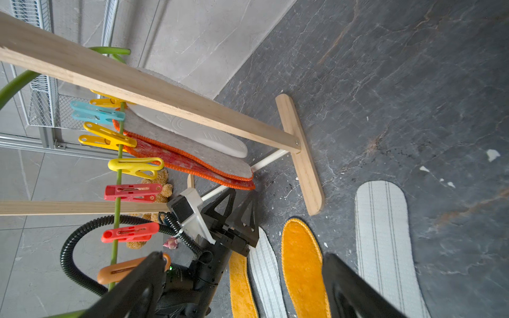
The side-to-side move that centers the gripper on the yellow clip near (133, 166) is 13.8 centimetres to the left.
The white insole near (382, 235) sits 21.5 centimetres from the gripper's fingertips.
The fingertips would draw level with the yellow clip near (133, 166) after a forward move of 12.7 centimetres.
